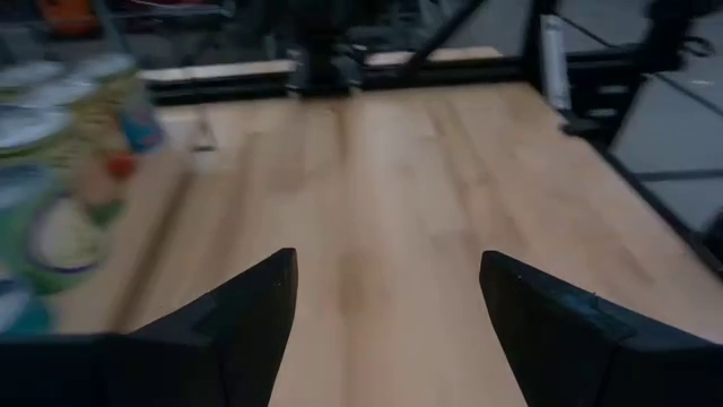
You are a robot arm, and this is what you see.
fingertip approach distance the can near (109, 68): 33.2 cm.
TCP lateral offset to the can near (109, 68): 29.4 cm to the left.
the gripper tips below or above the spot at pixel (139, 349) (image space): Above.
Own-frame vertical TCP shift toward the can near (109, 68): Up.
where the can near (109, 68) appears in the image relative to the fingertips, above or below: Above.
